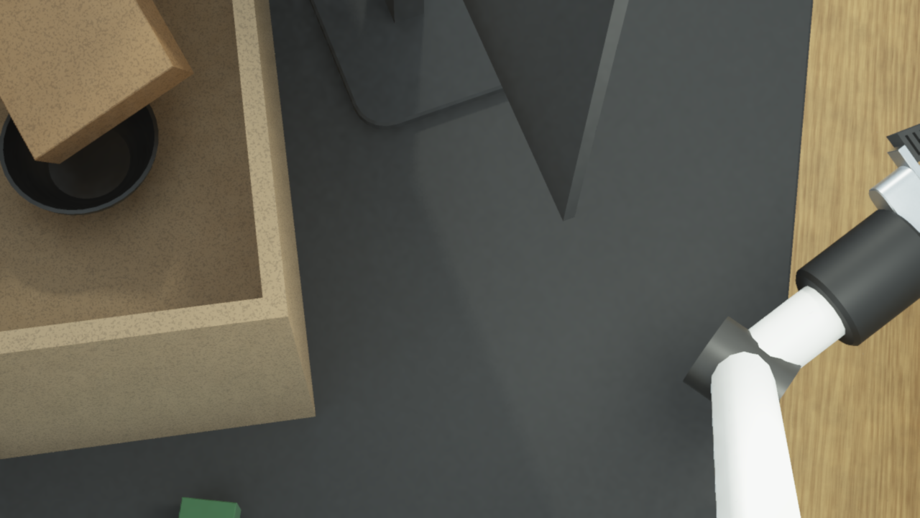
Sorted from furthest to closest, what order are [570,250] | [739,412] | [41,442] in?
[570,250] → [41,442] → [739,412]

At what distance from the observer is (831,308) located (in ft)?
3.040

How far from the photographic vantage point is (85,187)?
3.512 feet

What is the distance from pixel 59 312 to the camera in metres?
1.038

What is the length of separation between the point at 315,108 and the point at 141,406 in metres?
0.290

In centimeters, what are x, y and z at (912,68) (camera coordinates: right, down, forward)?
(70.0, -29.4, 220.8)

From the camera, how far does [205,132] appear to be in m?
1.093

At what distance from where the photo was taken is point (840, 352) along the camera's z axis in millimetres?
2038

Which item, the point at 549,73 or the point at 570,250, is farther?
the point at 570,250

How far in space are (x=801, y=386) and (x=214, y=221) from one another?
1.180m

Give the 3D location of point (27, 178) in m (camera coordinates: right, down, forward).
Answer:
(-0.320, -0.059, 1.056)

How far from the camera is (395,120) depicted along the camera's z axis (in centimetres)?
109.3

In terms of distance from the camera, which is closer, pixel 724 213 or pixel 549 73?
pixel 549 73

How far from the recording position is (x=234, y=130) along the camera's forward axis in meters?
1.095

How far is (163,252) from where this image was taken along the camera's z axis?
3.468 feet

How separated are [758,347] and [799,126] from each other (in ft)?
0.842

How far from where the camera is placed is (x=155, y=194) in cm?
107.4

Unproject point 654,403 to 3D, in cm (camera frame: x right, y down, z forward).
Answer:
(14.0, 10.4, 102.7)

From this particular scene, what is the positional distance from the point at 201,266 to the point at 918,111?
145.6 cm

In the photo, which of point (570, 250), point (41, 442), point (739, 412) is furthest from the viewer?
point (570, 250)

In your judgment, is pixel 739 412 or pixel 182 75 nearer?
pixel 739 412

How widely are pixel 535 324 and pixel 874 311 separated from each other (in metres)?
0.247

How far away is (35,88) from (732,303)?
529mm
